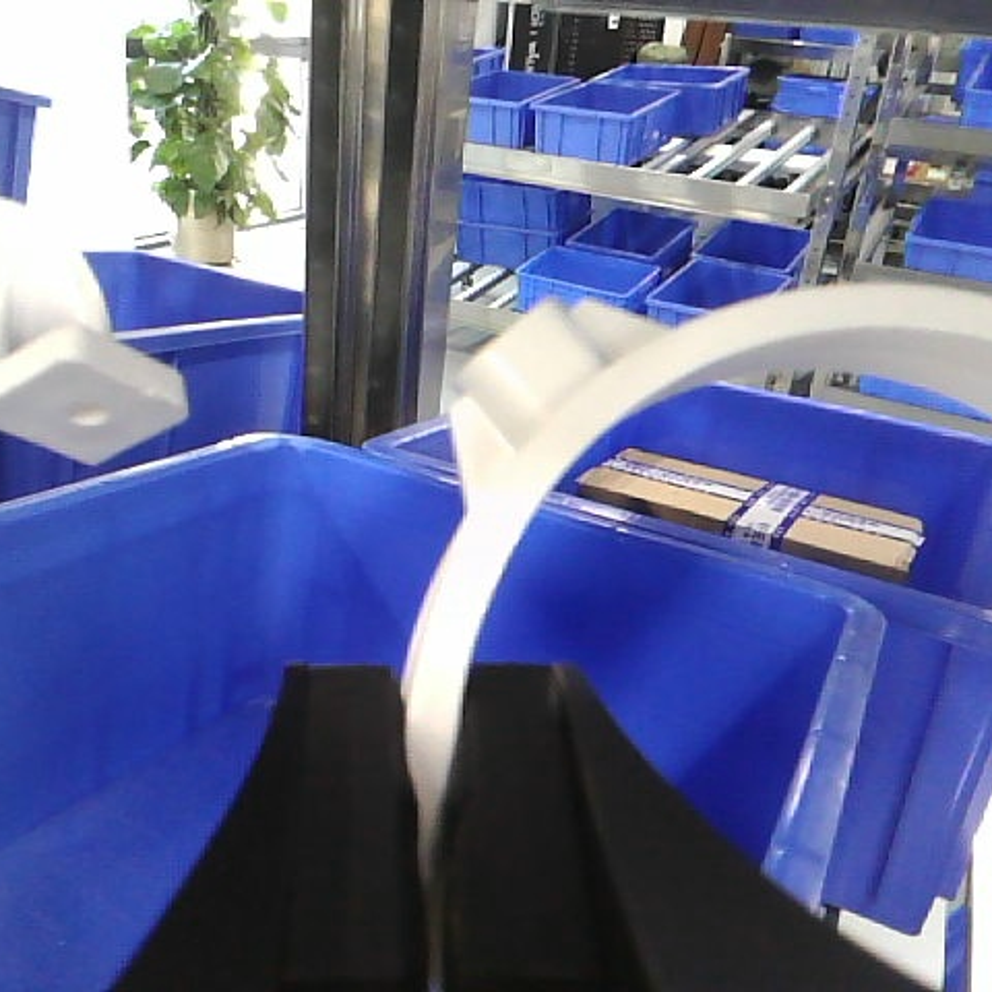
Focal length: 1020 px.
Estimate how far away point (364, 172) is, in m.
0.81
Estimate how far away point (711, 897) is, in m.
0.07
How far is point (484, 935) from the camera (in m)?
0.08
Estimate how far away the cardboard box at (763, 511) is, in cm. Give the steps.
Real span: about 25.7 cm
Edge pixels: (593, 467), (917, 552)
Span in pixels = sqrt((917 - 593)^2 + (552 - 467)^2) = 335 px
Distance from the camera = focal length * real span / span in pixels = 1020 * 25.7 / 335 = 78.3 cm
